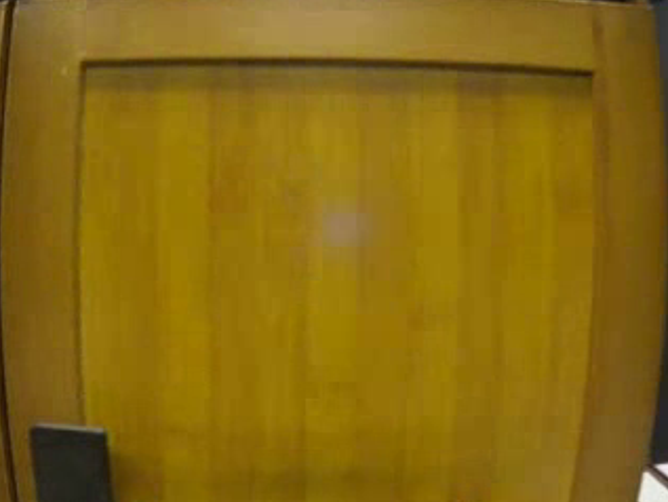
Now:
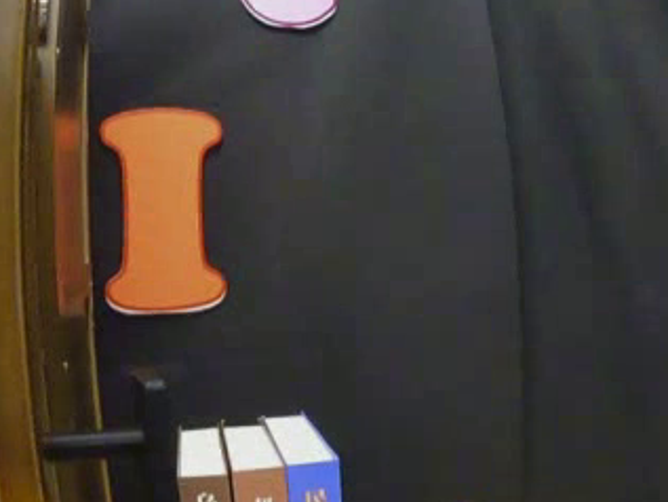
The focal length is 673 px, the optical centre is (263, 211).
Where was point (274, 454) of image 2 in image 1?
out of view
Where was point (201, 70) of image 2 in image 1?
hidden
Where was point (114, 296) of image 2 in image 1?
hidden
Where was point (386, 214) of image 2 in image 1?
out of view
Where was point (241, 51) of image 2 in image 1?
hidden
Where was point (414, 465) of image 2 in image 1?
out of view
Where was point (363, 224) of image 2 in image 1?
out of view
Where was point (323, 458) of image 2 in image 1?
out of view
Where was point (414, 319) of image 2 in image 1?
out of view
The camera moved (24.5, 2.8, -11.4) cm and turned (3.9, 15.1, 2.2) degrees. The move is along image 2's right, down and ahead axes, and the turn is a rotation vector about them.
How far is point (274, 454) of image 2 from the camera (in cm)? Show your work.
In image 1: out of view, so can't triangulate
Estimated depth ≈ 50.0 cm
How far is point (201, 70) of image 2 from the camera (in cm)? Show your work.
In image 1: hidden, so can't triangulate
Estimated depth ≈ 98.7 cm
